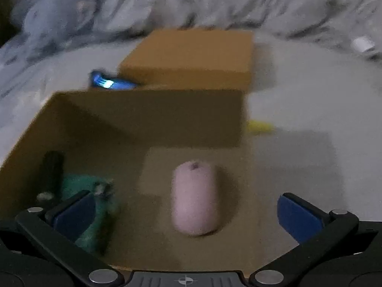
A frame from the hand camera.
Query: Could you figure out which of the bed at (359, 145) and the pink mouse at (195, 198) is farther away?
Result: the bed
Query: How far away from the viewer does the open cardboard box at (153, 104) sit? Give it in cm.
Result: approx. 39.9cm
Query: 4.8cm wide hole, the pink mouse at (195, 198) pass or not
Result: no
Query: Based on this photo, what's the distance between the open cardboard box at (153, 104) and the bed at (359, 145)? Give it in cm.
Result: approx. 35.0cm
